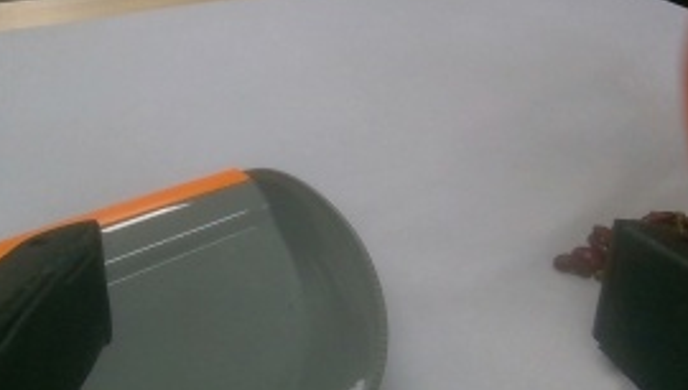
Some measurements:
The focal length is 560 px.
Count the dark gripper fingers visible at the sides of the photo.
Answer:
Two gripper fingers
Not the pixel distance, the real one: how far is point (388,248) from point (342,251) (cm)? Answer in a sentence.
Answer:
In the real scene, point (388,248) and point (342,251) are separated by 4.6 cm, point to point.
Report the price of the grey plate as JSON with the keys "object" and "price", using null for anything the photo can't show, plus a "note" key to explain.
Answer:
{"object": "grey plate", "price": null, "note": "The price can't be told from the photo."}
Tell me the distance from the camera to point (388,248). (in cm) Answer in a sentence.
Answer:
Measured from the camera, point (388,248) is 24.5 cm away.
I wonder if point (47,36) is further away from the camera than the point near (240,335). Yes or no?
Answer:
Yes
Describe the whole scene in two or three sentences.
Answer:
A glossy grey plate lies on a pale surface, with an orange strip along its far side. To the right is a cluster of small dark red, grape-like items, partly hidden. Two dark gripper fingers show at the left and right edges of the view.
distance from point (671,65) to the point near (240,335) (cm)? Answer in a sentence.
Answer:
distance from point (671,65) to the point near (240,335) is roughly 43.4 cm
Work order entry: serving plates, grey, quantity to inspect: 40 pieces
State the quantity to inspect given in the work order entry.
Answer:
40 pieces
